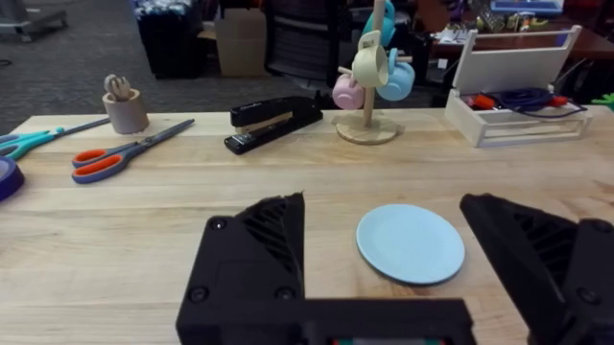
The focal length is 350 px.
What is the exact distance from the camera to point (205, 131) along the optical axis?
0.601 m

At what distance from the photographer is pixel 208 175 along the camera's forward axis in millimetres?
498

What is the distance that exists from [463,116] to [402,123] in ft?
0.322

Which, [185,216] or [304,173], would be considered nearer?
[185,216]

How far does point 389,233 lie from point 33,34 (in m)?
5.339

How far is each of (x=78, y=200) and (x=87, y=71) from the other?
3397 millimetres

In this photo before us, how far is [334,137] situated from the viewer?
57.8 centimetres

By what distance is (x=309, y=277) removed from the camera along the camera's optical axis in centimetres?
35.5

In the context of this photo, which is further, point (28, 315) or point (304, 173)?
point (304, 173)

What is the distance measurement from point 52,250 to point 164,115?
0.325 meters

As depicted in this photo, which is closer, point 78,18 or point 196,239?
point 196,239

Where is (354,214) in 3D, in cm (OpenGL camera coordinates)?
(6.2, -4.7, -43.0)

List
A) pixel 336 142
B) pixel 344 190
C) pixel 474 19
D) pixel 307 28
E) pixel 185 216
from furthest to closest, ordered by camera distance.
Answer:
pixel 307 28, pixel 474 19, pixel 336 142, pixel 344 190, pixel 185 216

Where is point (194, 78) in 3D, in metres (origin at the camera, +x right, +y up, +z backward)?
(-0.963, 0.859, -3.062)

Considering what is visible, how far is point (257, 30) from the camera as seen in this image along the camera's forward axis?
2.766 meters

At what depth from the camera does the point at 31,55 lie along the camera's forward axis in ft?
11.878

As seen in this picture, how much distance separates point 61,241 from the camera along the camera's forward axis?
399 mm

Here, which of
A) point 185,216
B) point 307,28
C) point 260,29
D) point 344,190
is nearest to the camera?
point 185,216

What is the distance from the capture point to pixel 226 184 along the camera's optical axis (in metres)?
0.481

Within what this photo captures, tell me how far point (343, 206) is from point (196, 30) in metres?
3.085

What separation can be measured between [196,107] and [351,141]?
7.393 feet

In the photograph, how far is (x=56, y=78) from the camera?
121.87 inches

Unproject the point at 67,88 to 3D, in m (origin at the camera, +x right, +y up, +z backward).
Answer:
(-1.974, 0.731, -2.915)
